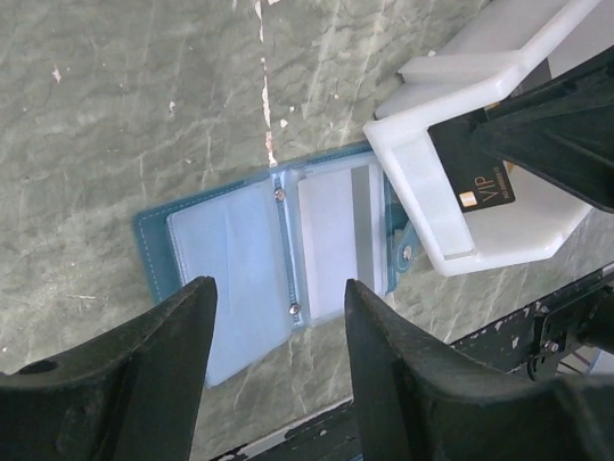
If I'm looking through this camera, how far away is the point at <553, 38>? 0.208 metres
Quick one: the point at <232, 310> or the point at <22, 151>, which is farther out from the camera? the point at <232, 310>
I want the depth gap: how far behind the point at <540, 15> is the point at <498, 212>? 0.052 metres
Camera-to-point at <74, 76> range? 0.179 metres
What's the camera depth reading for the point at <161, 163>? 0.206 metres
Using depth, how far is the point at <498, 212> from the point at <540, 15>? 0.113 metres
